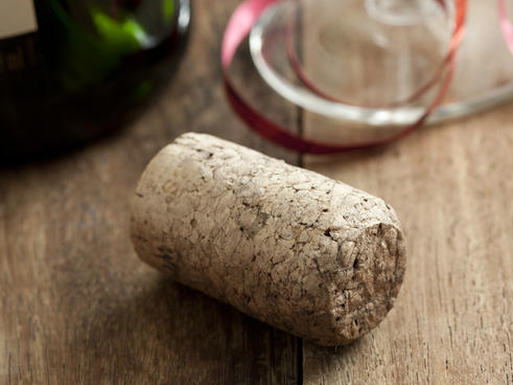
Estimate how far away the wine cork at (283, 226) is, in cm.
30.3
